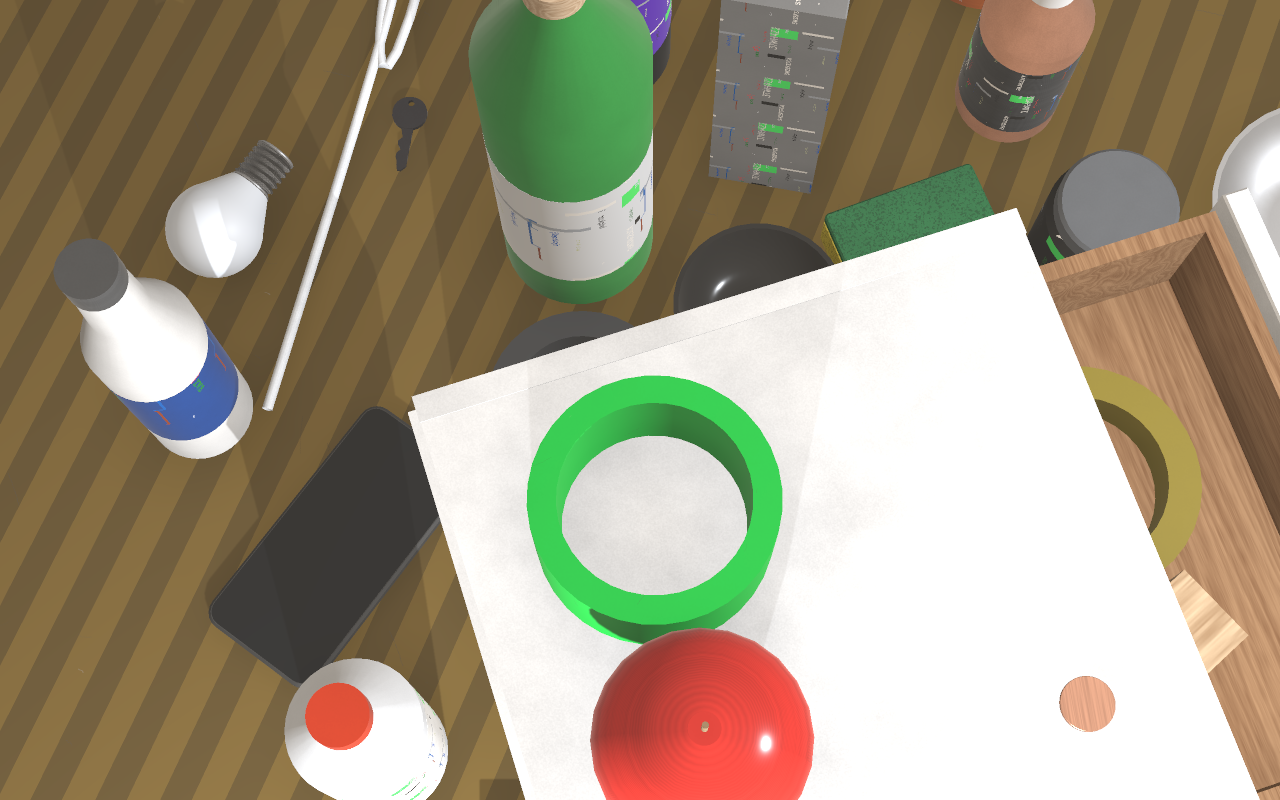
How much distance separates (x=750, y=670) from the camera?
0.682 meters

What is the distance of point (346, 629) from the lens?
1.042m

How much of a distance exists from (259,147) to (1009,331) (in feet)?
1.631

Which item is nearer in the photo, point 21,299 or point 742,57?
point 742,57

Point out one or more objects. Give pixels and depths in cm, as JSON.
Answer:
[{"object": "bulb", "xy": [225, 215], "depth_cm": 106.5}, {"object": "bottle", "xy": [155, 353], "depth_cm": 93.1}]

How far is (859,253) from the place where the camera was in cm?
107.6

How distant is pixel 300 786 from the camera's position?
1.026 metres

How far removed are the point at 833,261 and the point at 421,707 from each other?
1.201 ft

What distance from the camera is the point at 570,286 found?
42.34 inches

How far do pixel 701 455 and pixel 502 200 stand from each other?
280 mm

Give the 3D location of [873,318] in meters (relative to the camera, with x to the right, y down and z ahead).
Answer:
(0.099, -0.034, 0.792)

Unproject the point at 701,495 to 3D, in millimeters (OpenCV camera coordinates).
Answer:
(25, 39, 771)

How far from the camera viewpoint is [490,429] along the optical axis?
78.0cm

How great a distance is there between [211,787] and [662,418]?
419 mm

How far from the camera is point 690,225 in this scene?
1.118 metres

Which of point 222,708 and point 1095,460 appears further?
point 222,708

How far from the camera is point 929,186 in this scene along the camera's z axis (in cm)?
108.8

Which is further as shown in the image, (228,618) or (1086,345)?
(228,618)
